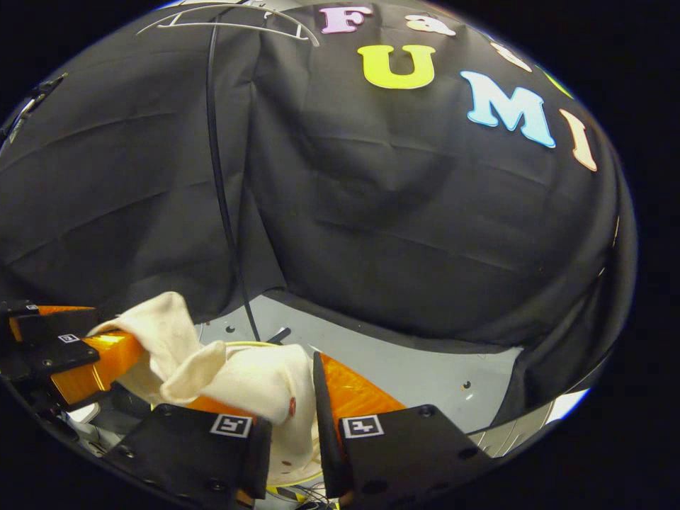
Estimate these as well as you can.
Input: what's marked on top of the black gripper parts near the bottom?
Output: They carry small square black-and-white tags that look like fiducial markers.
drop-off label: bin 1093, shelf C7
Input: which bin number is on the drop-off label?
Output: bin 1093
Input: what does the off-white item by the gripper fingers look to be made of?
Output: It looks like soft fabric.
Input: Please tell me the depth of the point at pixel 423,375 as seen from the camera. Report lengths in cm. Roughly is fine.
Output: roughly 69cm
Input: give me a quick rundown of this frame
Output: A fisheye view shows grippers with orange fingers around an off-white item over a grey surface, with a dark backdrop and colourful letters behind.
